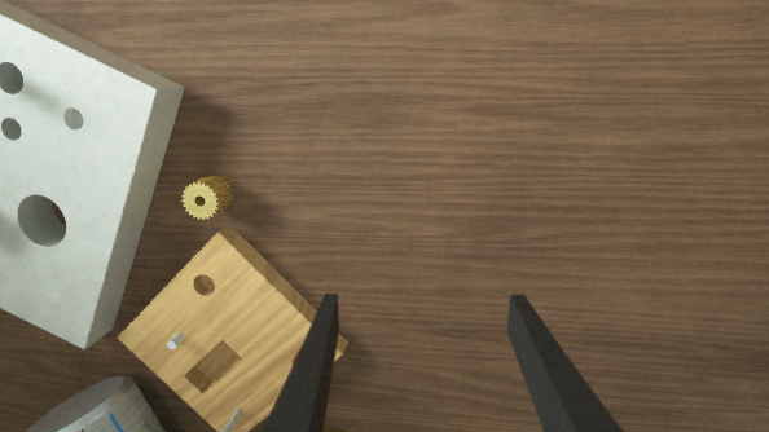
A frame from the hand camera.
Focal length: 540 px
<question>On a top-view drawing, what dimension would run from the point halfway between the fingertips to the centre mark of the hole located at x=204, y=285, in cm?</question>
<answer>15</answer>
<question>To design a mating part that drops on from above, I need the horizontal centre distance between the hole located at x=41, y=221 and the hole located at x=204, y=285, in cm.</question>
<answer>10</answer>
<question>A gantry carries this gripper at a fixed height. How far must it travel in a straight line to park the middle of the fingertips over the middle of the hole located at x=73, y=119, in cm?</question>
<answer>21</answer>
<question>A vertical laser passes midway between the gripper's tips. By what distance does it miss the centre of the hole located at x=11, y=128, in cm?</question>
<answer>25</answer>
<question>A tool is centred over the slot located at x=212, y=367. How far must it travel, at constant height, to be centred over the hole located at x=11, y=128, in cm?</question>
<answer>18</answer>
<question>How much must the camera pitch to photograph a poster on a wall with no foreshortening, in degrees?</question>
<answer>72</answer>
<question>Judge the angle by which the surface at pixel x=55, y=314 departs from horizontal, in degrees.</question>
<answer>0</answer>
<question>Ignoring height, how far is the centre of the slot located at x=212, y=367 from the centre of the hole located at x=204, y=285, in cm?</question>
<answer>6</answer>
